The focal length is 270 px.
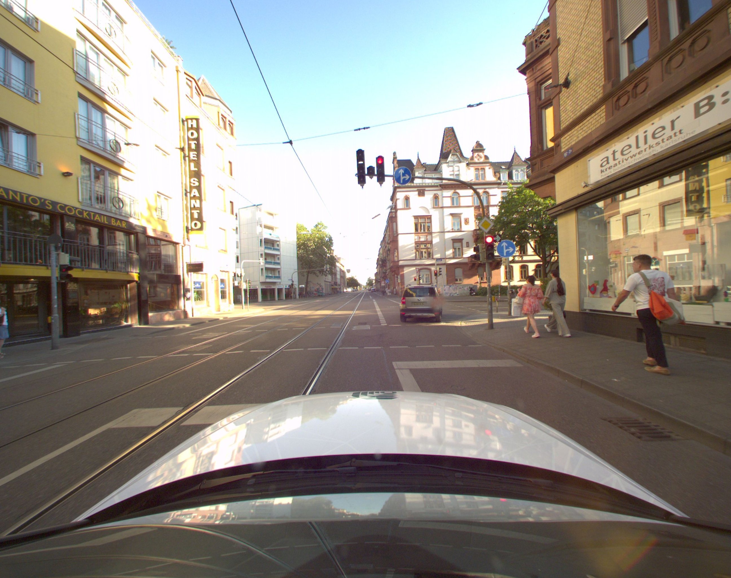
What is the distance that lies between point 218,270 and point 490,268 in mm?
36852

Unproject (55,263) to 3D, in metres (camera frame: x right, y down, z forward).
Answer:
(-10.55, -0.80, 9.15)

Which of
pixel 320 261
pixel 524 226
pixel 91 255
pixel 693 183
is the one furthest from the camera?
pixel 320 261

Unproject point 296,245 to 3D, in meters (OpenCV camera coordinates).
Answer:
(-17.05, -9.57, 62.93)

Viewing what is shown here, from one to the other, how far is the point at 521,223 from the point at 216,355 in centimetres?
3141

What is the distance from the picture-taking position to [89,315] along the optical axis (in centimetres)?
1334

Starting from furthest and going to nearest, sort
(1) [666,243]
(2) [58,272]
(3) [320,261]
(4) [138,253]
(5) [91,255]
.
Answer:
(3) [320,261], (4) [138,253], (5) [91,255], (2) [58,272], (1) [666,243]

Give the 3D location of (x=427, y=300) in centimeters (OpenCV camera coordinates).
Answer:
(239, 55, 1143)

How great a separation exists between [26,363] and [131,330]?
574 centimetres

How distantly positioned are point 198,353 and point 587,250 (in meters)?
10.6

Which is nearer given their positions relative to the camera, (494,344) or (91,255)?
(494,344)

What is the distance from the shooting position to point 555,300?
7104mm

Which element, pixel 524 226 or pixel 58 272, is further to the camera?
pixel 524 226

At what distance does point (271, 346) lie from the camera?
7676 mm

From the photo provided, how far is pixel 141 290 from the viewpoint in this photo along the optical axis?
48.0ft

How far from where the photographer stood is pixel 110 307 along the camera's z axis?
51.5ft

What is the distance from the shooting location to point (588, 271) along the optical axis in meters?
7.20

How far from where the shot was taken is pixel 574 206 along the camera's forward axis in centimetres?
706

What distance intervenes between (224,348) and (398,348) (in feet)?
16.3

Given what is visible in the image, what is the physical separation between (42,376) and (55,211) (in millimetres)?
9076

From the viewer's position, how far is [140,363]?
6.65 m

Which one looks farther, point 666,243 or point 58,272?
point 58,272

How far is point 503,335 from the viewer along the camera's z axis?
8.06 m
